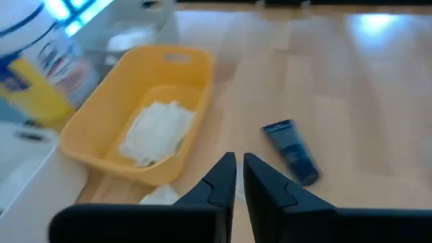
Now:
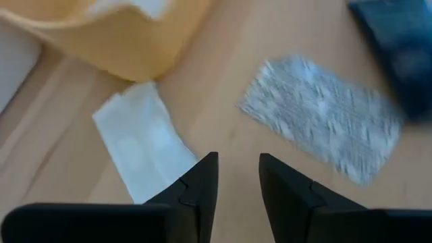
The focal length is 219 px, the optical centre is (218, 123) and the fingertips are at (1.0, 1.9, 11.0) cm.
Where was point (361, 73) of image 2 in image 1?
[274, 162]
